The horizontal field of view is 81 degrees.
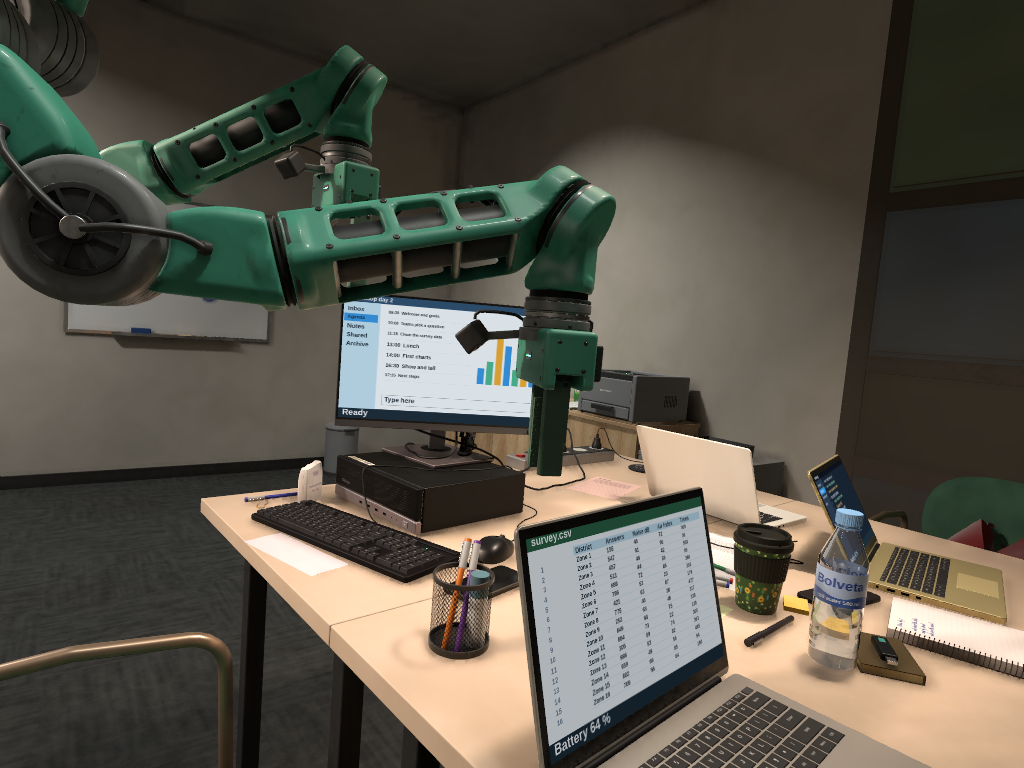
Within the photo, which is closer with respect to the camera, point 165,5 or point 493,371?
point 493,371

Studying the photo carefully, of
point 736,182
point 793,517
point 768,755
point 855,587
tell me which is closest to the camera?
point 768,755

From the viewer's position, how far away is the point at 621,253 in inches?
145.21

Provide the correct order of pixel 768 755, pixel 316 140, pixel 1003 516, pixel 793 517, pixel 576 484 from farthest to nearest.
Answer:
pixel 316 140
pixel 1003 516
pixel 576 484
pixel 793 517
pixel 768 755

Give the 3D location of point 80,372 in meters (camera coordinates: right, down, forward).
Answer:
(-2.666, -0.071, 3.737)

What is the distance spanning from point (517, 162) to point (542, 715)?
174.40 inches

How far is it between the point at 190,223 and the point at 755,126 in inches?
124.21

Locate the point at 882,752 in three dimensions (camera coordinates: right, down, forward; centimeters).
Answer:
(39.0, 38.8, 63.6)

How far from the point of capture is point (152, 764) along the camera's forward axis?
153.5 cm

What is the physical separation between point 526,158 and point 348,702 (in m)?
4.106

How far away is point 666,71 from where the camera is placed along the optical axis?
3434 millimetres

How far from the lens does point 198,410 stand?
4.162 m

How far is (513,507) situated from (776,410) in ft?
6.447

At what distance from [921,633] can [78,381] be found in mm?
4357

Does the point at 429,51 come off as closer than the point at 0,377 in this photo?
No

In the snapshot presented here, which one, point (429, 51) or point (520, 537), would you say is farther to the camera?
point (429, 51)

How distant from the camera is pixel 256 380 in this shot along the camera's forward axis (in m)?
4.369

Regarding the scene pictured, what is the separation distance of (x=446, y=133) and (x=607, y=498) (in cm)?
426.7

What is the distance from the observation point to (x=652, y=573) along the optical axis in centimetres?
70.0

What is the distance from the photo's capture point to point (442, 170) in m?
5.073

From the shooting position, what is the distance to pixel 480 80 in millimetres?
4486

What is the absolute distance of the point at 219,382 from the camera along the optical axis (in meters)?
4.222

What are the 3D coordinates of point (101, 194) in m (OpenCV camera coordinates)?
(-0.274, -0.126, 0.404)
